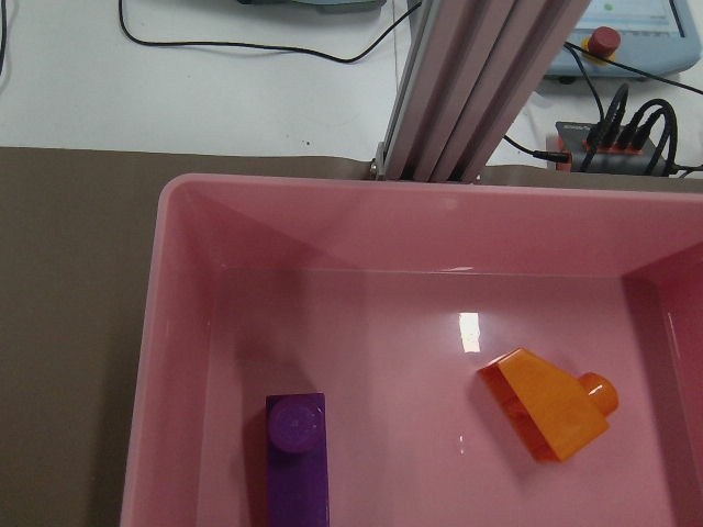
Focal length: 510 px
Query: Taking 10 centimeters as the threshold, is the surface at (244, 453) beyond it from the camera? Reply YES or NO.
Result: YES
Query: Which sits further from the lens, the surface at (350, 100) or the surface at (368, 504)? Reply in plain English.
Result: The surface at (350, 100) is further away.
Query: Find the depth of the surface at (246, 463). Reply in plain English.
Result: 28.9 centimeters.
